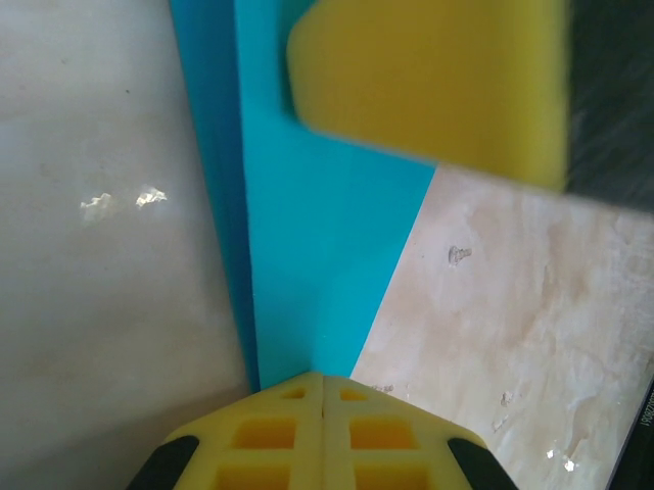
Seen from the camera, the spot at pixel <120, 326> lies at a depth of 69 millimetres.
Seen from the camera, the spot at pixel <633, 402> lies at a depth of 295 millimetres.
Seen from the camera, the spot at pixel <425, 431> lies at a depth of 65 millimetres.
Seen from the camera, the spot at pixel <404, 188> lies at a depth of 107 millimetres.
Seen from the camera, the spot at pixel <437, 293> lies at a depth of 127 millimetres.
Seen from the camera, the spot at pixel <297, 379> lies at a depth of 87 millimetres.
